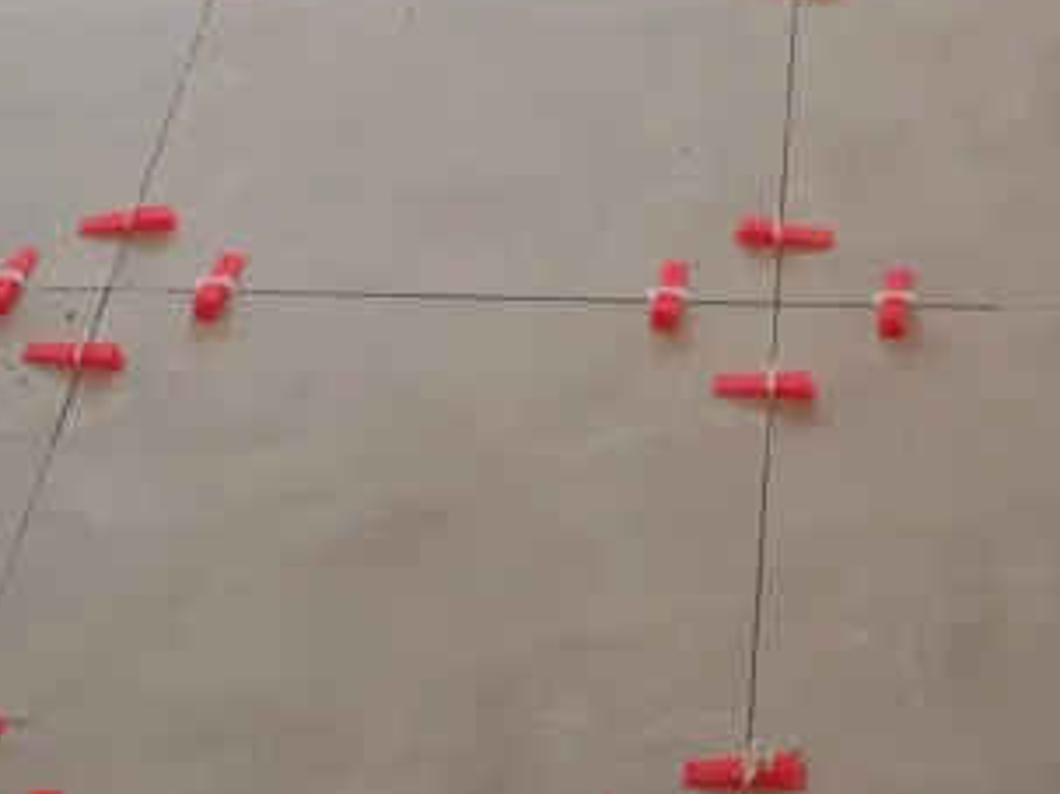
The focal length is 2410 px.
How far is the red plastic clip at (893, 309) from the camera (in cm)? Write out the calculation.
Opposite edges: (898, 267), (892, 341)
Real size ≈ 6.4 cm
Size in pixels = √((898 - 892)² + (341 - 267)²) = 74 px
Distance = focal length · real size / size in pixels = 2410 · 6.4 / 74 = 208.4 cm
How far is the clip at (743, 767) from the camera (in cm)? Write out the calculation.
Opposite edges: (681, 770), (806, 769)
Real size ≈ 9.1 cm
Size in pixels = √((806 - 681)² + (770 - 769)²) = 125 px
Distance = focal length · real size / size in pixels = 2410 · 9.1 / 125 = 175.4 cm
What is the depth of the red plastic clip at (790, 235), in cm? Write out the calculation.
Opposite edges: (734, 231), (836, 238)
Real size ≈ 9.2 cm
Size in pixels = √((836 - 734)² + (238 - 231)²) = 102 px
Distance = focal length · real size / size in pixels = 2410 · 9.2 / 102 = 217.4 cm
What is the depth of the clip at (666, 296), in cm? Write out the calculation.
Opposite edges: (673, 260), (663, 334)
Real size ≈ 6.6 cm
Size in pixels = √((673 - 663)² + (334 - 260)²) = 75 px
Distance = focal length · real size / size in pixels = 2410 · 6.6 / 75 = 212.1 cm
